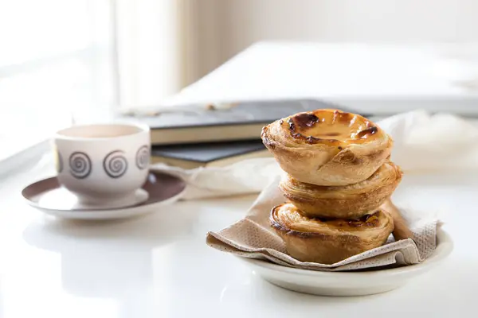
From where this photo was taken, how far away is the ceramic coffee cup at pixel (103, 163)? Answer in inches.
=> 32.2 in.
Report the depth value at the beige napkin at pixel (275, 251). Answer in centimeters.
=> 66.8 cm.
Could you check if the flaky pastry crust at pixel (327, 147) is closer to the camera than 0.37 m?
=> No.
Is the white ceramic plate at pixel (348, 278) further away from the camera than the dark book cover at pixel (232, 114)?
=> No.
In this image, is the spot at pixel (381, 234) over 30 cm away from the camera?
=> Yes.
